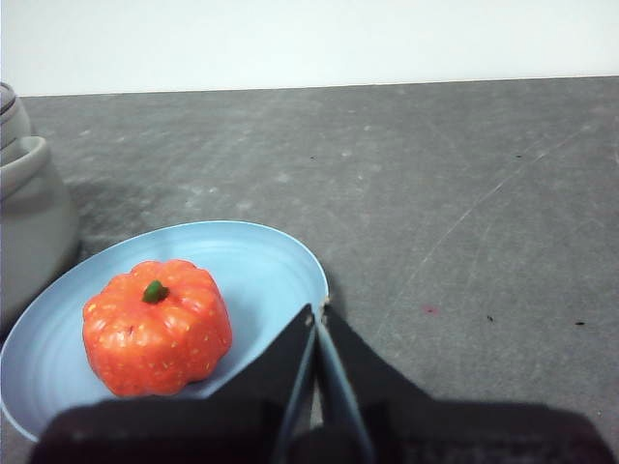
[INFO] the spot at (71, 328) distance from viewpoint: 30.1 centimeters
[INFO] the spot at (502, 166) z-depth: 44.8 centimeters
[INFO] the spot at (476, 321) camera depth: 28.1 centimeters
[INFO] the spot at (300, 24) camera distance: 70.8 centimeters
[INFO] further back: the spot at (344, 328) or the spot at (355, 86): The spot at (355, 86)
[INFO] the spot at (114, 174) depth from viewpoint: 51.9 centimeters
[INFO] the spot at (502, 166)–the spot at (476, 321) distance: 22.5 centimeters
